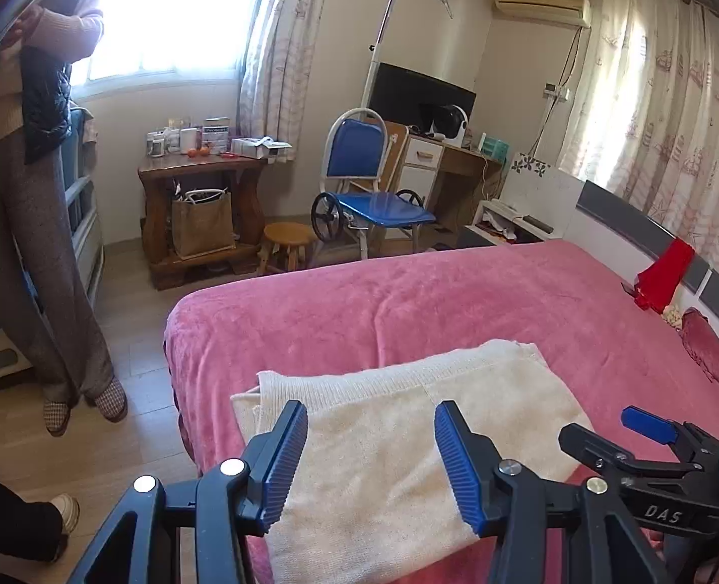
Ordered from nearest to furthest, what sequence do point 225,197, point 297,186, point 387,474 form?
point 387,474 < point 225,197 < point 297,186

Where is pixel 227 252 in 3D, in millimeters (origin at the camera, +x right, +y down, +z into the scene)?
(-581, -184, 1275)

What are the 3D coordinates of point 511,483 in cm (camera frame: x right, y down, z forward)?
(4.2, 5.2, 6.6)

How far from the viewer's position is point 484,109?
81.42 inches

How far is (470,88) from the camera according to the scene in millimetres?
2096

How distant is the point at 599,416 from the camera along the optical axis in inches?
15.58

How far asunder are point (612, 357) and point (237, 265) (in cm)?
146.7

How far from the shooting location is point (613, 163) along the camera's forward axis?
125.2 cm

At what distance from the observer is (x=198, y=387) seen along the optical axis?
0.344m

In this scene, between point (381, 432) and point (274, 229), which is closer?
point (381, 432)

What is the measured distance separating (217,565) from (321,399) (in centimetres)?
29.8

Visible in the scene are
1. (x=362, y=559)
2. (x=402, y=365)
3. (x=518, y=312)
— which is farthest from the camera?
(x=518, y=312)

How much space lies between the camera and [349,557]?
196 millimetres

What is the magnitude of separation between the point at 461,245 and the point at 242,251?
4.323 ft

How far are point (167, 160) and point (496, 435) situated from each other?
1.437 meters

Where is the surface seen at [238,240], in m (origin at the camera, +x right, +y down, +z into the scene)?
(-0.563, -0.247, 1.353)

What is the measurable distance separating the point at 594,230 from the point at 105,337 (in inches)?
98.76

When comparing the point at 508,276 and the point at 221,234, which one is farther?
the point at 221,234

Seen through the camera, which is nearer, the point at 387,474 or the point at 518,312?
the point at 387,474

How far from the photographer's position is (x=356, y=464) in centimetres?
27.1

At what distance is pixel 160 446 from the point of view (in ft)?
2.104

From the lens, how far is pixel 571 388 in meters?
0.449

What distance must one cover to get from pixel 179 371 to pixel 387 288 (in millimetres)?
413
